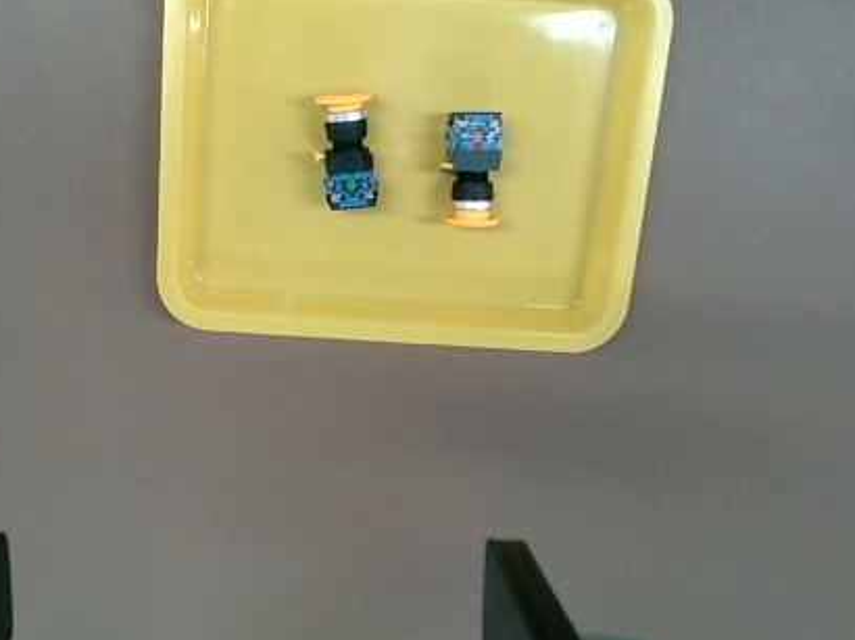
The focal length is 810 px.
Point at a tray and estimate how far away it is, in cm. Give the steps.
Location: (261, 222)
Edges: (162, 129), (651, 161)
Span in pixels = √((651 − 162)² + (161 − 129)²) = 490 px
True span ≈ 33.6 cm
Depth = focal length × true span ÷ span in pixels = 810 × 33.6 ÷ 490 = 55.5 cm
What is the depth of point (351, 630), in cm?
65.4
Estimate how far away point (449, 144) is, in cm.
55.2
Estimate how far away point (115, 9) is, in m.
0.549
